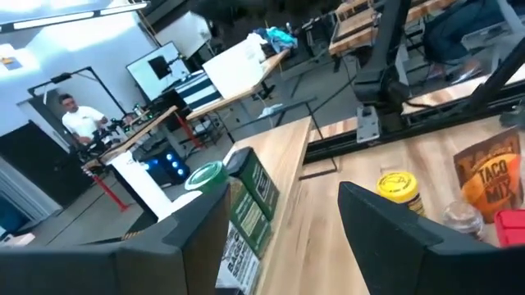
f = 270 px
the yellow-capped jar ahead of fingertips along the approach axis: 190 millimetres
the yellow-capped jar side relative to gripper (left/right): right
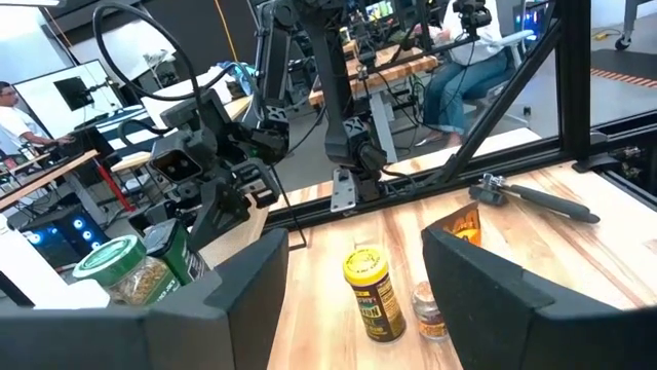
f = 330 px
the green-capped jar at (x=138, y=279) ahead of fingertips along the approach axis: 99 millimetres
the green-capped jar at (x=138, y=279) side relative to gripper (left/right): left
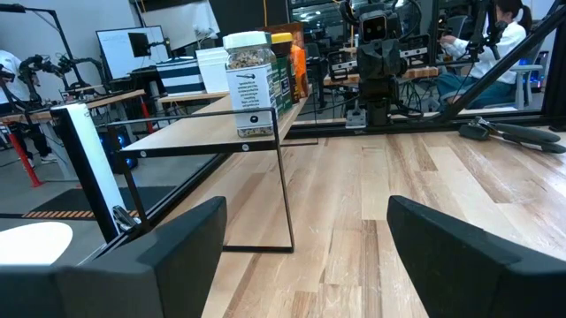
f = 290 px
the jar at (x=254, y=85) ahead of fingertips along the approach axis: 207 millimetres
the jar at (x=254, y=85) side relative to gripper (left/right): left
